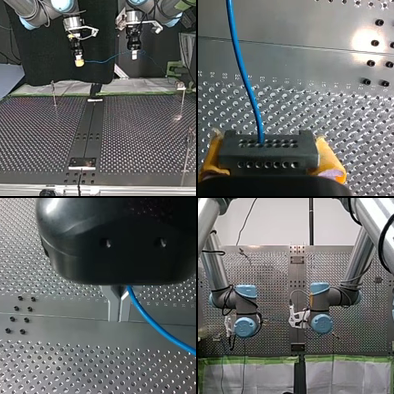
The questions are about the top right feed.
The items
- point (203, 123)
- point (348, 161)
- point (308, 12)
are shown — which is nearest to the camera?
point (308, 12)

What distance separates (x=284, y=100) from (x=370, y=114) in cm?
14.7

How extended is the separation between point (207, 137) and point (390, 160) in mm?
322

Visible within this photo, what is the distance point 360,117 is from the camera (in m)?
0.475

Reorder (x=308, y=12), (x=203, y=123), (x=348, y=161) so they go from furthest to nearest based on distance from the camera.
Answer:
(x=348, y=161) → (x=203, y=123) → (x=308, y=12)

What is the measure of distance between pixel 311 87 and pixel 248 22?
14.1cm

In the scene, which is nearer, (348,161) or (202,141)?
(202,141)

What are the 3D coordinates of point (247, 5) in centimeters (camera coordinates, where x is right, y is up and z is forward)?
(-7.1, 13.5, 40.6)

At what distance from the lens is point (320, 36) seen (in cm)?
43.0

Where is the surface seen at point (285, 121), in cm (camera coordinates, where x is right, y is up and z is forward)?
(-1.7, -4.0, 46.2)

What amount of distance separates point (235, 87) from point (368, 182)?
0.972 ft

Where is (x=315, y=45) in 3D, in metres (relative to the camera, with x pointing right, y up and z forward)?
(0.029, 0.081, 0.433)

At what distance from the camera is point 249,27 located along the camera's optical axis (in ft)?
1.358

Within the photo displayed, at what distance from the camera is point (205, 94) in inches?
17.15

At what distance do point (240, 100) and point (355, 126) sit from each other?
0.199 metres

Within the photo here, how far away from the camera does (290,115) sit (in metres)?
0.460

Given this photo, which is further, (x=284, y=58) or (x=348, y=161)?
(x=348, y=161)

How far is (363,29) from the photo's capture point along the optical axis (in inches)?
17.13

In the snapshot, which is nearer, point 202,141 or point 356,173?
point 202,141

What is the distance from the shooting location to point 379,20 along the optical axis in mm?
430

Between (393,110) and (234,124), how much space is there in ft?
0.874

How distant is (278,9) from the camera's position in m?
0.412

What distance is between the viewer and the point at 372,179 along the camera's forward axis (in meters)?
0.511
